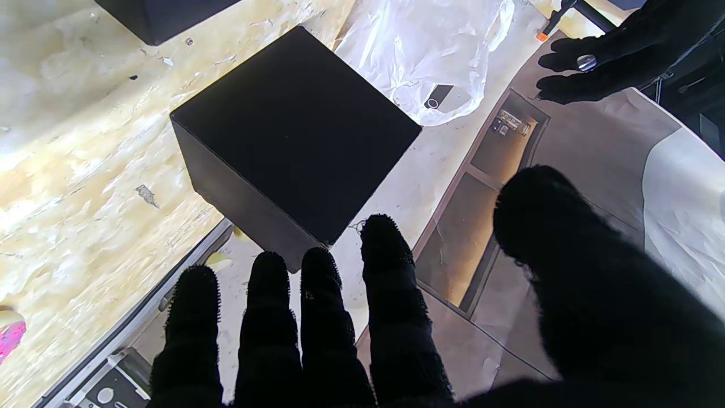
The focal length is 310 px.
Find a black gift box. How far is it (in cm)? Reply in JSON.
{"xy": [294, 135], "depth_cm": 23.0}
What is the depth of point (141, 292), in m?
0.443
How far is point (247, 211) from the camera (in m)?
0.266
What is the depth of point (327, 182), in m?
0.226
